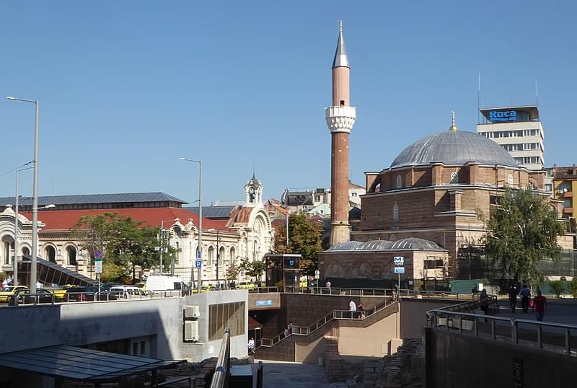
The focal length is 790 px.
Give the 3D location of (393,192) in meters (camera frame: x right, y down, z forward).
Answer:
(9.99, -0.10, 75.38)

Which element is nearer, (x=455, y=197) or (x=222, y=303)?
(x=222, y=303)

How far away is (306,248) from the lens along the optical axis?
3017 inches

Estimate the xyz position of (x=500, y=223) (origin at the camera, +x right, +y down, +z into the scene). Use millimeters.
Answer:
(15913, 2188, 59344)

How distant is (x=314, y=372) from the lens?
42.7 metres

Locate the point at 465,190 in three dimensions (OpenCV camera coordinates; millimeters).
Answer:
(15787, -354, 70625)

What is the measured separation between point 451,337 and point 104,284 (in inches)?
1346

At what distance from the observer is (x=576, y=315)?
29.0 meters

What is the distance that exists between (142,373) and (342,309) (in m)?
32.8

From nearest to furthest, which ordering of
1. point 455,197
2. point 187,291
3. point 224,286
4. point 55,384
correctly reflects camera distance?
point 55,384 < point 187,291 < point 224,286 < point 455,197

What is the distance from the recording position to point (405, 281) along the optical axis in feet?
200

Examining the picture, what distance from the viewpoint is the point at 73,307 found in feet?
92.8

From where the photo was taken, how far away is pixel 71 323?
92.2ft

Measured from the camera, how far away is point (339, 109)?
76188 millimetres

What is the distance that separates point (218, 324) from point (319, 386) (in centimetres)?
739

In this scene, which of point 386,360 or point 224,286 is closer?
point 386,360

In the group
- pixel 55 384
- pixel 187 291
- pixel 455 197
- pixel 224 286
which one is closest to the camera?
pixel 55 384

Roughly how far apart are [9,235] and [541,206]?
49.7 meters

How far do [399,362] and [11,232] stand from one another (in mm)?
54014

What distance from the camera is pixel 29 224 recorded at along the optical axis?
77.3 meters

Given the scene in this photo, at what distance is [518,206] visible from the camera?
197 feet

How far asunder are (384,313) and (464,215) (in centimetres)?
2230
